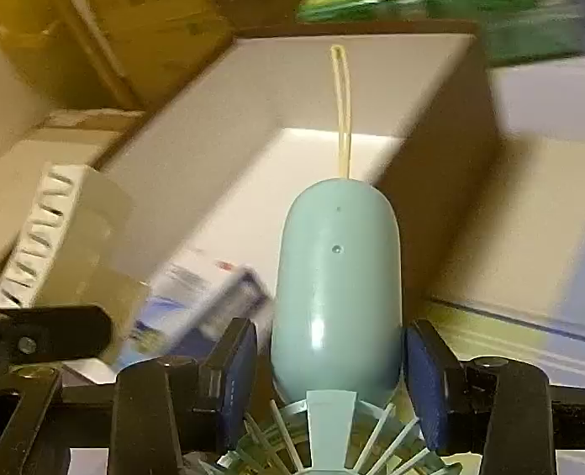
### In this picture, how far from the camera is the spot at x=150, y=241? Measure in inches. Answer in a sentence.
The spot at x=150, y=241 sits about 20.6 inches away.

### What's the z-distance of the spot at x=395, y=259 from the camera? Measure in inches. Answer in a sentence.
It's roughly 5.8 inches from the lens.

### Of the spot at x=395, y=352 and the spot at x=445, y=368, which is a longer way from the camera? Answer in a sentence.
The spot at x=395, y=352 lies farther out.

### In this picture, how far from the camera is the spot at x=64, y=239? Measure in inches. Tell me briefly.
Around 8.0 inches.

### How much distance lies between the spot at x=342, y=431 and the spot at x=64, y=239, point to point? Measure in inches. Answer in a sentence.
It comes to 5.1 inches.

### From this vantage point, how far off is the spot at x=2, y=76? Measure in inches. Tell me briefly.
62.0 inches, roughly.

### Estimate the real-world distance between the spot at x=445, y=368 and the spot at x=395, y=259. Measure in inches. Tell me briefly.
Close to 1.9 inches.

### What depth would a depth sensor at the camera report for the spot at x=342, y=431? Measure in inches. Tell me briefly.
Approximately 4.5 inches.

